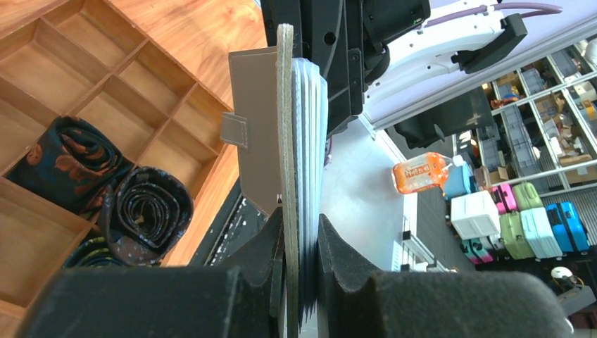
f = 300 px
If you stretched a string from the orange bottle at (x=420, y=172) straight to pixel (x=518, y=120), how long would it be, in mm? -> They're about 4491 millimeters apart.
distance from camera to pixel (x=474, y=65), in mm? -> Close to 461 millimeters.
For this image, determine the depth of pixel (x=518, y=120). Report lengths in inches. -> Close to 171.6 inches.
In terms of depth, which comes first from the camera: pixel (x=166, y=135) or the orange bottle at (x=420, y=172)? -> Going with pixel (x=166, y=135).
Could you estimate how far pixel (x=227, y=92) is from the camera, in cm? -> Looks like 56.0 centimeters.
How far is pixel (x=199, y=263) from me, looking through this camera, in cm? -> It's about 42.5 centimeters away.
